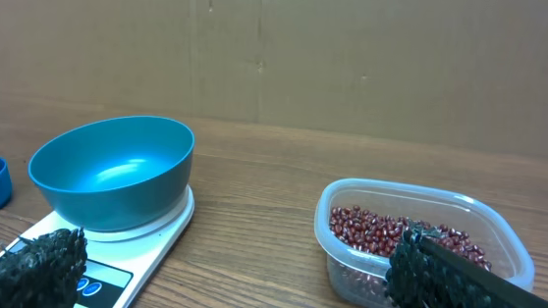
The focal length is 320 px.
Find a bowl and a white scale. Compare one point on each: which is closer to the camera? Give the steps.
Bowl: at (111, 170), depth ≈ 40.7 cm
White scale: at (126, 253), depth ≈ 31.2 cm
Comparison: 31.2 < 40.7
Closer: white scale
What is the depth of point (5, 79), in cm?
84.2
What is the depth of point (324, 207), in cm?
29.7
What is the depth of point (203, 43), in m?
0.636
